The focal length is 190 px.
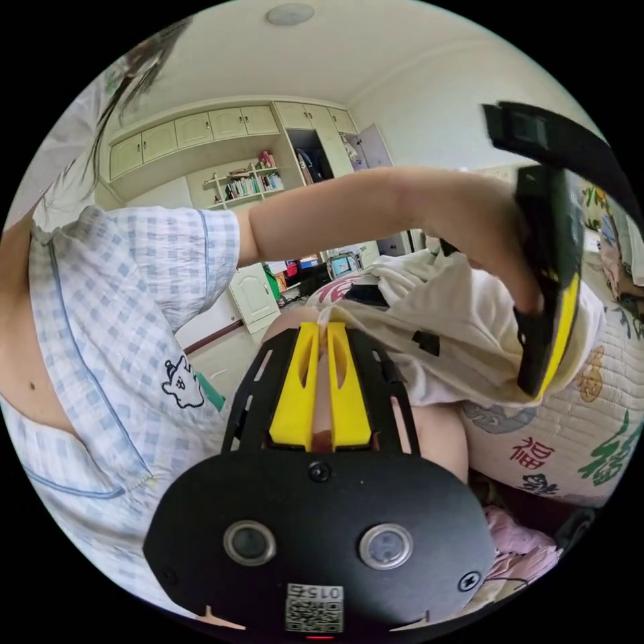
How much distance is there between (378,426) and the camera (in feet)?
0.202

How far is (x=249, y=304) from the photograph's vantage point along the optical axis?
5.987 ft

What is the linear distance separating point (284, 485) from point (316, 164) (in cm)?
288.3

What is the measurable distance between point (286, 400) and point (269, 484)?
0.034 metres

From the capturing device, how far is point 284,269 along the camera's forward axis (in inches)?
87.87

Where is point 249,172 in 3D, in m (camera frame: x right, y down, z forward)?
(-0.936, -1.954, 1.831)

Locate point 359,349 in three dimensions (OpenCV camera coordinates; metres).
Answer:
(0.018, 0.011, 0.096)

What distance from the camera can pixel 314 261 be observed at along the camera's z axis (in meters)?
2.137

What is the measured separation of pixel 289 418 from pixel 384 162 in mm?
3210

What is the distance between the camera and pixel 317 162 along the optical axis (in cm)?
193.3

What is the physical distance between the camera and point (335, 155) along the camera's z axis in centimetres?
189.1

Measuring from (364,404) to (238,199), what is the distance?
259.0cm

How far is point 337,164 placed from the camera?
1934 millimetres

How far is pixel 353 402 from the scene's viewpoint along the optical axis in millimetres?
70

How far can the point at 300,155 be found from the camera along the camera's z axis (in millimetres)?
1749

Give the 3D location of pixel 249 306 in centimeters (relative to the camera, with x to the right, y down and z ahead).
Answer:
(-74.5, -21.1, 182.7)

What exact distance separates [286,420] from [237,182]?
272.6 centimetres

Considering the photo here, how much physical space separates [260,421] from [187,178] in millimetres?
3016
